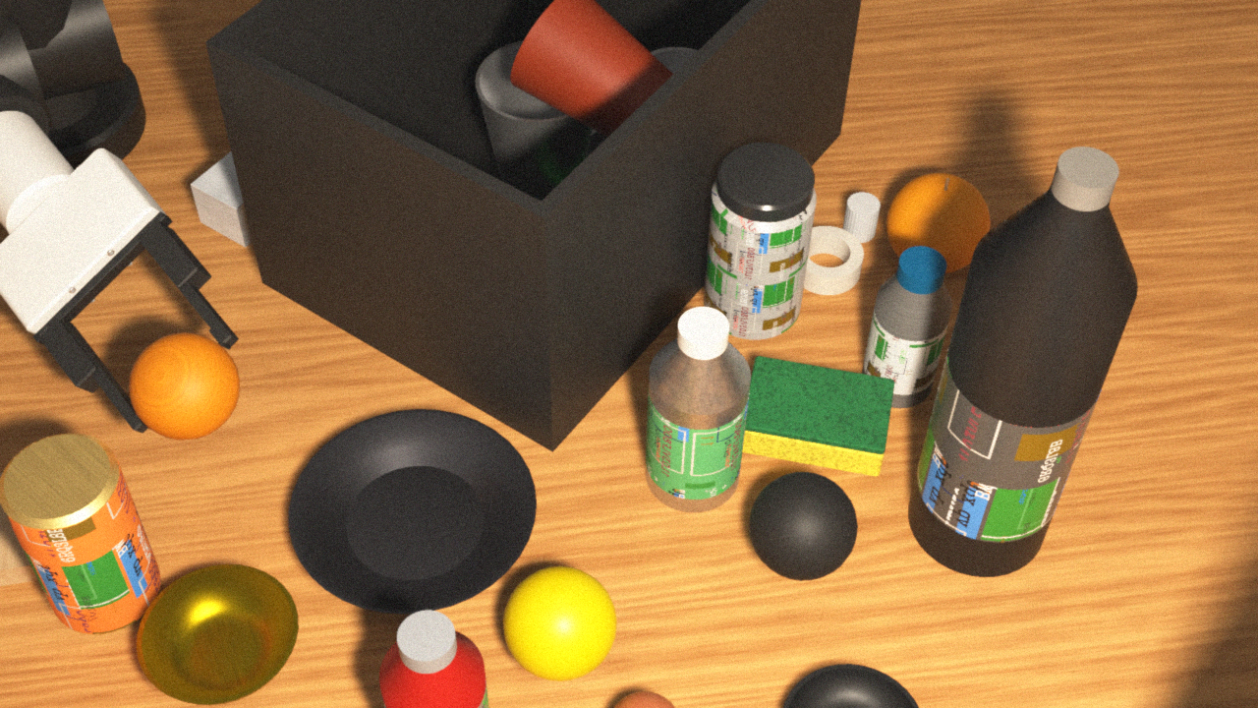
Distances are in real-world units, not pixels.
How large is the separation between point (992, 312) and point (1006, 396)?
0.189 ft

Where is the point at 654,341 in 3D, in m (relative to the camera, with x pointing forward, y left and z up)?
(1.137, -0.018, 0.009)

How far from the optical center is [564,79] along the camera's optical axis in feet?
3.596

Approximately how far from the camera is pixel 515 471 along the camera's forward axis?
104.2 cm

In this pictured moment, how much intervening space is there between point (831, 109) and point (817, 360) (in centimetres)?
21.7

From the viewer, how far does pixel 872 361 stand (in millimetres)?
1086

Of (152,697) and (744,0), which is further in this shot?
(744,0)

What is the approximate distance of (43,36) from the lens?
1.143 m

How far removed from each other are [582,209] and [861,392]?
9.75 inches

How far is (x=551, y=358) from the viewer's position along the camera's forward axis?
3.290 feet

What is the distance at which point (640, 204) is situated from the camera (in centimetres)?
100.9

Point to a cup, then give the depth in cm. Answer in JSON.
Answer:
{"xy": [587, 65], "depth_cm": 109.0}

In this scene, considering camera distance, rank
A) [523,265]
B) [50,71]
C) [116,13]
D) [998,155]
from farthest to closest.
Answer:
[116,13] > [998,155] > [50,71] > [523,265]

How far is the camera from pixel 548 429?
3.470ft

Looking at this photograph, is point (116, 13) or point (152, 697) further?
point (116, 13)

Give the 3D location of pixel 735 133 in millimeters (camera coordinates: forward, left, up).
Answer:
(1089, -72, 148)

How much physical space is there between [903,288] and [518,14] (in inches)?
16.66

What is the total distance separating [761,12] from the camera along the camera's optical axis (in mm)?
1031
